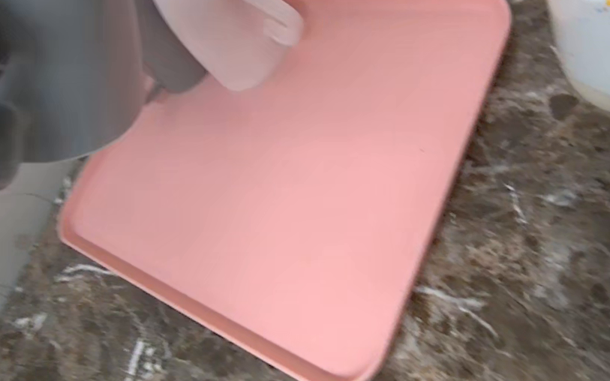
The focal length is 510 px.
the spot at pixel (579, 58) range from camera ... 245 millimeters
depth offset the spot at pixel (65, 271) relative to the spot at pixel (492, 6) ... 154 millimeters
the spot at pixel (190, 8) distance from lens ... 392 millimeters
the spot at pixel (513, 31) camera range ... 332 millimeters
depth at the spot at pixel (490, 376) ... 251 millimeters
